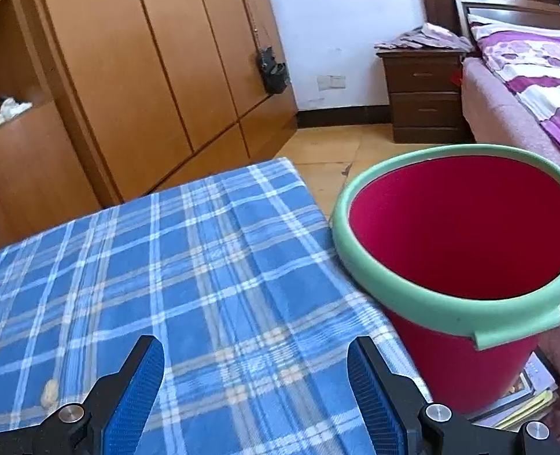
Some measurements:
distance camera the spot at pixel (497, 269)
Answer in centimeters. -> 40.0
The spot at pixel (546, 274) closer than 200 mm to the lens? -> Nope.
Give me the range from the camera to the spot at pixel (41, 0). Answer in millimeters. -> 651
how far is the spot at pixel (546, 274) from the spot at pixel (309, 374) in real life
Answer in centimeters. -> 28.1
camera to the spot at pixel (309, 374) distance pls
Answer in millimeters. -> 216
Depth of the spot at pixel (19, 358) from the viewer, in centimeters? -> 27.2
